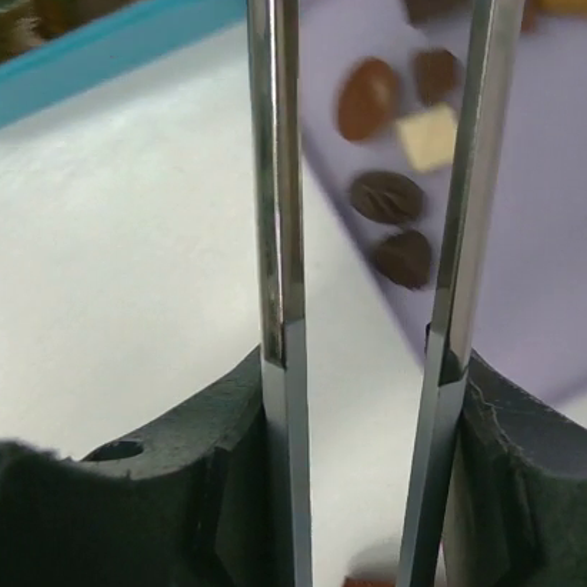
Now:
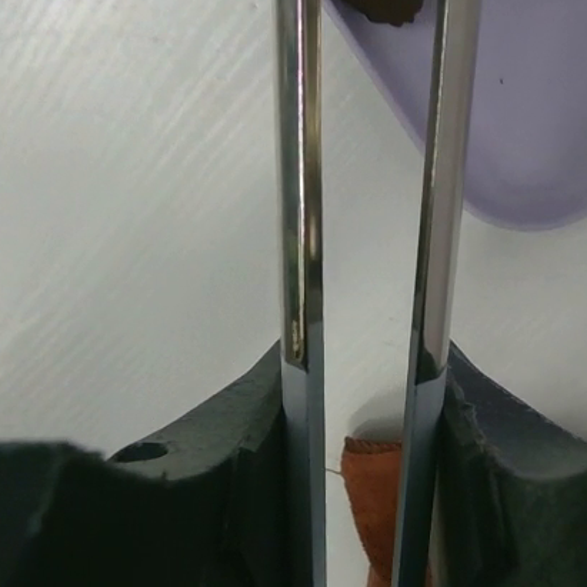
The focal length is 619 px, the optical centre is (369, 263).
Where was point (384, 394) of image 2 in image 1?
[378, 543]
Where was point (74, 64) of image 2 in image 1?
[189, 288]
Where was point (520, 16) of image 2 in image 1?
[492, 288]
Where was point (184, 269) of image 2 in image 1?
hidden
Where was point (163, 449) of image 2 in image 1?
on the gripper
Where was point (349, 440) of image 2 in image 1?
[346, 579]
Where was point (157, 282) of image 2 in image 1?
hidden
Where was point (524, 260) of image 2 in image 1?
hidden
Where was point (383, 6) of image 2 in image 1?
[404, 279]
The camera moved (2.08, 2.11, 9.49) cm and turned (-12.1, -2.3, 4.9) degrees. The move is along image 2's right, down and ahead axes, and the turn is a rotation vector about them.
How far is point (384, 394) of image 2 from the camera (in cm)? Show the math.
In image 1: (378, 543)
Lens distortion: small
With the camera's turn undone = (378, 543) rotated by (12.1, 2.3, -4.9) degrees = (418, 395)
Disparity in x = 418 − 384 = 34 px
Pixels from centre = 418 − 369 = 49 px
Depth = (focal length × move right − pixels from centre × move ahead) ÷ disparity = (619 × 2.08 − 49 × 9.49) ÷ 34 = (1287.52 − 465.01) ÷ 34 = 822.51 ÷ 34 = 24.2 cm
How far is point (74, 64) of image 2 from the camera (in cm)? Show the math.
In image 1: (189, 288)
Lens distortion: small
With the camera's turn undone = (189, 288) rotated by (12.1, 2.3, -4.9) degrees = (211, 171)
Disparity in x = 211 − 74 = 137 px
Pixels from centre = 211 − 369 = -158 px
Depth = (focal length × move right − pixels from centre × move ahead) ÷ disparity = (619 × 2.08 − (-158) × 9.49) ÷ 137 = (1287.52 − (-1499.42)) ÷ 137 = 2786.94 ÷ 137 = 20.3 cm
